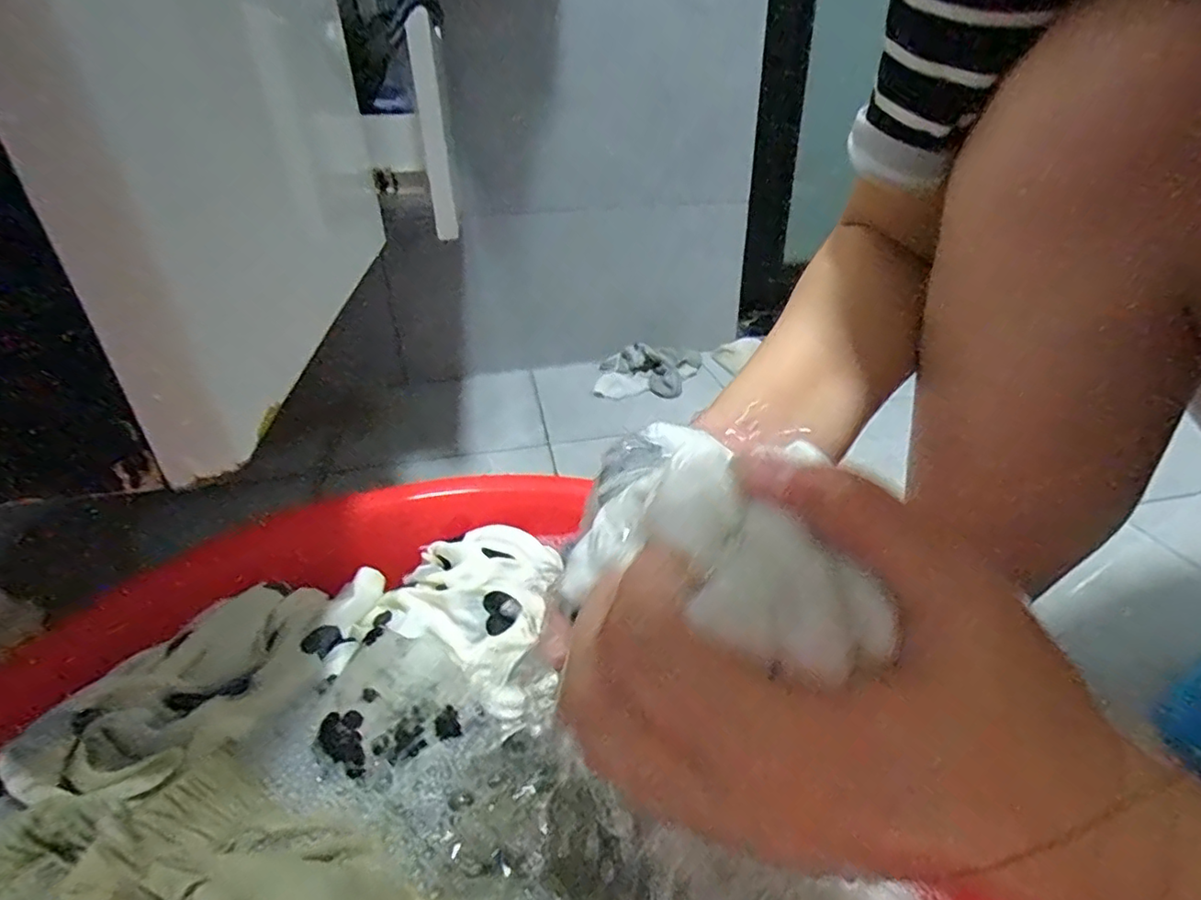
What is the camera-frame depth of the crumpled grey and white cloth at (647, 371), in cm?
96.1
